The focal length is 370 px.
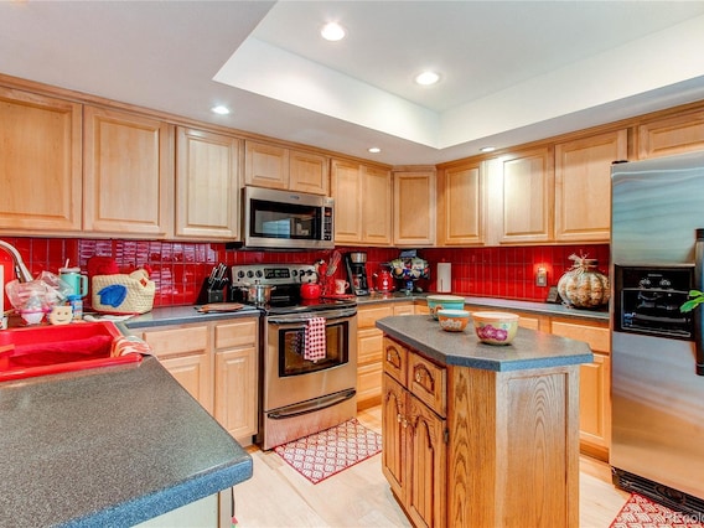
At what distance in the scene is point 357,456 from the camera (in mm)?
2360

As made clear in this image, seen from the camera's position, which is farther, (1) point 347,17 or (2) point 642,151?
(2) point 642,151

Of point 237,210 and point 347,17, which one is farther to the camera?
point 237,210

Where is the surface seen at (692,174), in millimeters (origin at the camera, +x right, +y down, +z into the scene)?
(1732, -458, 1896)

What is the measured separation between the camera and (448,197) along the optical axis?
11.6 ft

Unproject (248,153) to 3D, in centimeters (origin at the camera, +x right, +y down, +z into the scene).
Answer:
(-78, -83, 274)

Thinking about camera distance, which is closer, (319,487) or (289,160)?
(319,487)

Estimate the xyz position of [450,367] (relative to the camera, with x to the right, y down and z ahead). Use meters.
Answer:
(0.37, 0.39, 1.38)

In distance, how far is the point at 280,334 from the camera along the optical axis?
2.49 meters

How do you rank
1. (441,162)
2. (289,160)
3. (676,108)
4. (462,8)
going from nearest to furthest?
(462,8)
(676,108)
(289,160)
(441,162)

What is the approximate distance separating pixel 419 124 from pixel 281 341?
1.98 metres

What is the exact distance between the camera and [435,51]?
85.3 inches

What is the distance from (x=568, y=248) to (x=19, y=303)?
364cm

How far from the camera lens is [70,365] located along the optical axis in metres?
1.10

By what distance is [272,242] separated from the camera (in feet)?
9.12

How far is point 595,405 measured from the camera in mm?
2314

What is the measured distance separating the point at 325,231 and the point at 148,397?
230 cm

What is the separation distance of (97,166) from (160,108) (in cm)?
53

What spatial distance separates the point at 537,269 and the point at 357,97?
210 cm

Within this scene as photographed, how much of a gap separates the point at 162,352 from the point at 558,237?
2.83 meters

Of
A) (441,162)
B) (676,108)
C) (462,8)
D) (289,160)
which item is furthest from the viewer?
(441,162)

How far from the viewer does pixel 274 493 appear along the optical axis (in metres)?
1.99

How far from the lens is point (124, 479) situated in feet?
1.78
